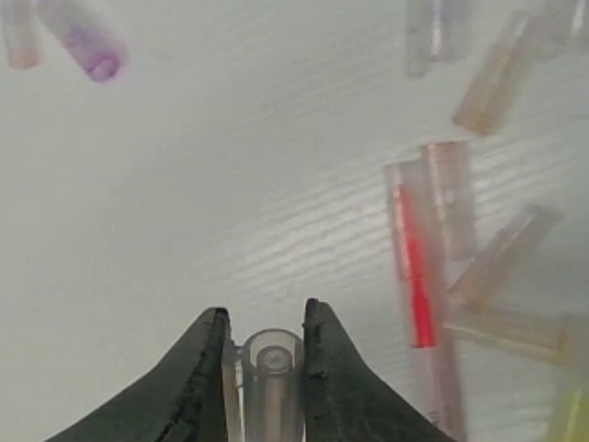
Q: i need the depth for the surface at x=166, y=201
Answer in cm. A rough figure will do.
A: 25 cm
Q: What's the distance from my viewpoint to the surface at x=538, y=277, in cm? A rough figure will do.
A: 19 cm
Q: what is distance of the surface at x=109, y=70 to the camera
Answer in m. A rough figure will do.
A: 0.26 m
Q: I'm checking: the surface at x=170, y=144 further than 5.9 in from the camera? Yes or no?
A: yes
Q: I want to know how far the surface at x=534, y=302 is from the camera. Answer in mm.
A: 194 mm
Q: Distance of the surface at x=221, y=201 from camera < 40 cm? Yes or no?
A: yes
